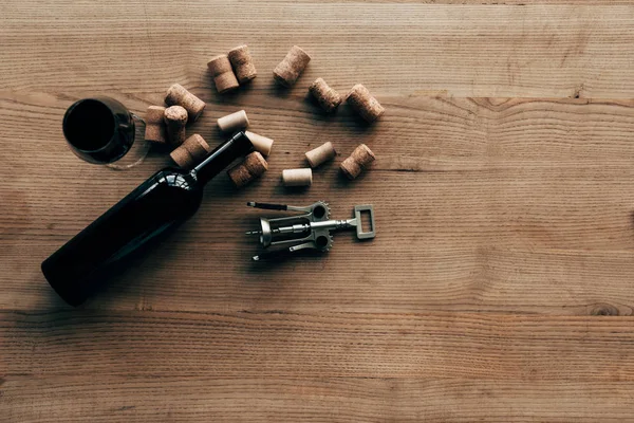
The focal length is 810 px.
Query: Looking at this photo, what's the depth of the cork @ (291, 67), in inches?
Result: The picture puts the cork @ (291, 67) at a depth of 39.9 inches.
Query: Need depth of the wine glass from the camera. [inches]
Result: The range from the camera to the wine glass is 36.4 inches.
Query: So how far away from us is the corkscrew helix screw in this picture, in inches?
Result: The distance between the lens and the corkscrew helix screw is 39.5 inches.
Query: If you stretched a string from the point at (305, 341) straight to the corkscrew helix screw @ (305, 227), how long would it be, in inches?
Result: Between the point at (305, 341) and the corkscrew helix screw @ (305, 227), the distance is 5.8 inches.
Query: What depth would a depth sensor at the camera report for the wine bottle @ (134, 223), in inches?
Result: The distance from the camera to the wine bottle @ (134, 223) comes out to 37.9 inches.
